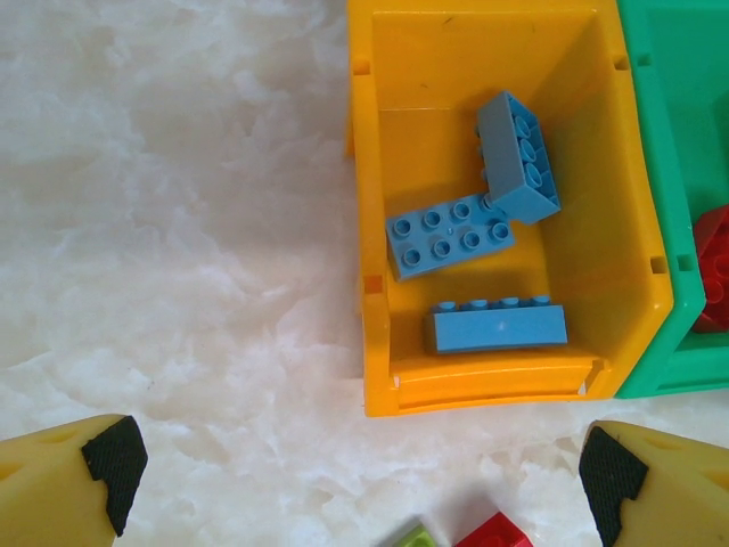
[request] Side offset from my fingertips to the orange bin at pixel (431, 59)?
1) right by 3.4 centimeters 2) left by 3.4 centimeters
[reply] 1)
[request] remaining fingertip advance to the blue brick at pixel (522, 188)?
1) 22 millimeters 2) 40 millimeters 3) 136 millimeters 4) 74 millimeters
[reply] 3)
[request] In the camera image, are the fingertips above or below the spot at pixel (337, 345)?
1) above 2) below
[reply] 2)
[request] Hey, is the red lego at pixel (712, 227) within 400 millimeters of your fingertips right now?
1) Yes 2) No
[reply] 1)
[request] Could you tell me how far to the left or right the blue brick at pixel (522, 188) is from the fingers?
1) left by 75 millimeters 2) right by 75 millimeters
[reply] 2)
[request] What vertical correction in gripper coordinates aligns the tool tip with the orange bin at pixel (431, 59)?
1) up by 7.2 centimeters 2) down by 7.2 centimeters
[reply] 1)
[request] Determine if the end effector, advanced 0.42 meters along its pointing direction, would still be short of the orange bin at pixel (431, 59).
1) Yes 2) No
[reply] 2)
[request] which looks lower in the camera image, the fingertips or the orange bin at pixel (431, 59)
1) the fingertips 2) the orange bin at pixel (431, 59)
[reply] 1)
